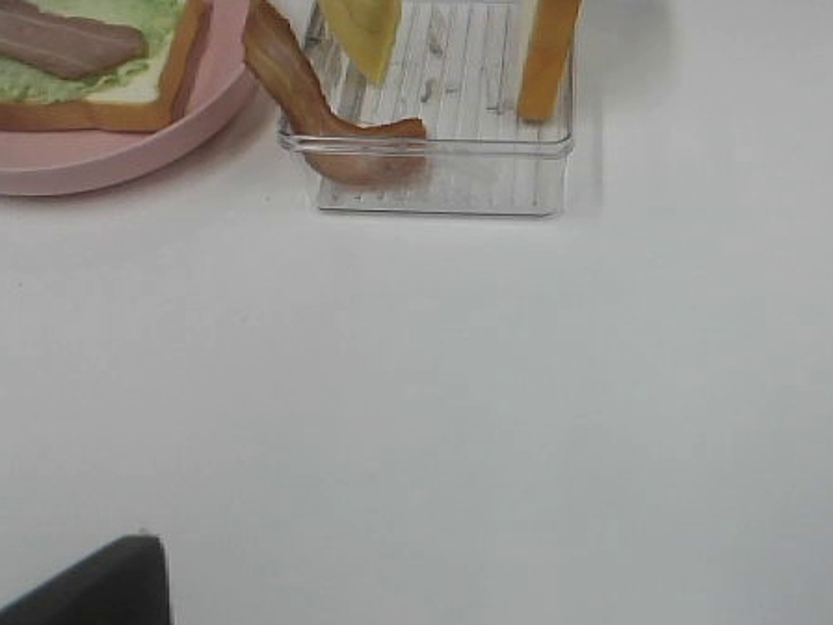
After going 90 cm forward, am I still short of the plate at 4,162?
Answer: no
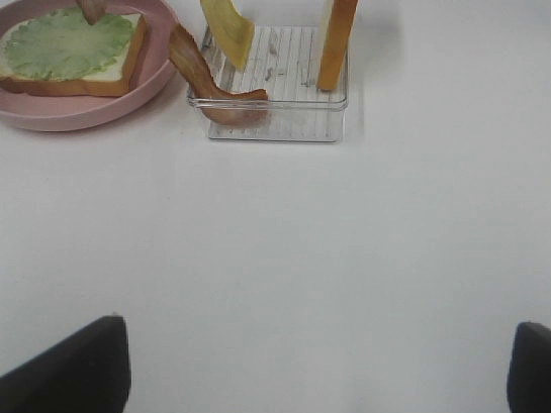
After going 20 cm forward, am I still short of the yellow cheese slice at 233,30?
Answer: yes
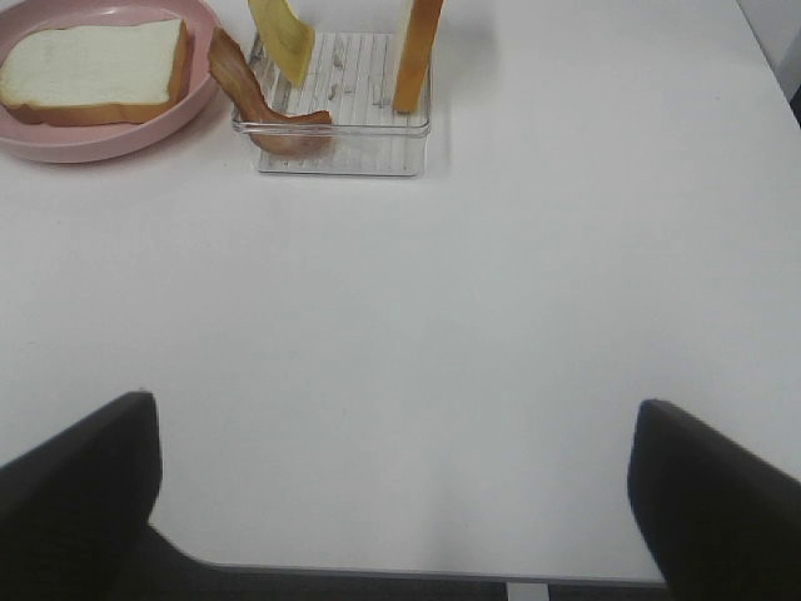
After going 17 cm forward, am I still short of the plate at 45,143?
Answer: yes
